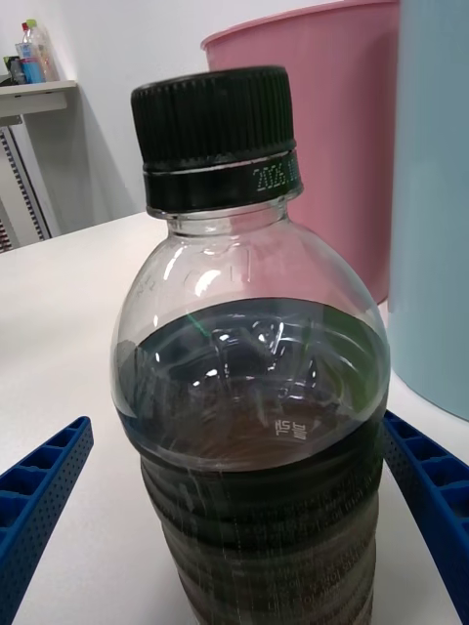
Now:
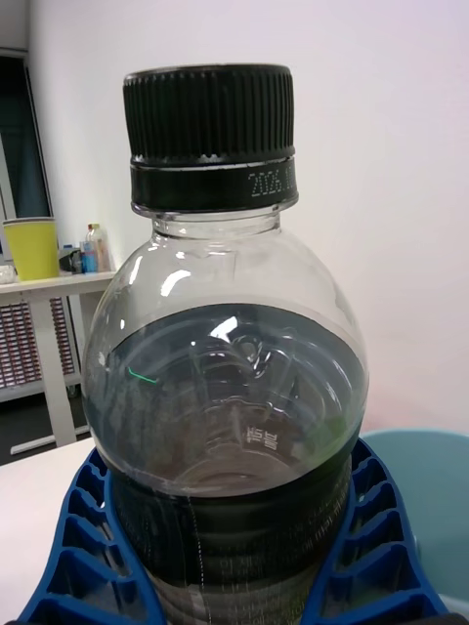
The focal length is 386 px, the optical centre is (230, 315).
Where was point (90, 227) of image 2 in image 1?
[25, 26]
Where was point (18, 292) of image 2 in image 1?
out of view
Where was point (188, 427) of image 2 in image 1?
moved
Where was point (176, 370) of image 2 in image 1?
moved
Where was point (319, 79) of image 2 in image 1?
out of view
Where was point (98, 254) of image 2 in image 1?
[42, 63]
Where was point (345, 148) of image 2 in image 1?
out of view
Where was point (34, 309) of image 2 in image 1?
out of view
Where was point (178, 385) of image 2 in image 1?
moved
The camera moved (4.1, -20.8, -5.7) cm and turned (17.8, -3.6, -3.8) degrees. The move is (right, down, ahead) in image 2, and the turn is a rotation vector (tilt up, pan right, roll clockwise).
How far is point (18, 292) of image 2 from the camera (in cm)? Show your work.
Match in image 1: out of view, so can't triangulate
Depth ≈ 134.5 cm
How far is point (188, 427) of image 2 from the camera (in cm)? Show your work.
Match in image 1: it moved, so can't triangulate
Depth ≈ 7.8 cm
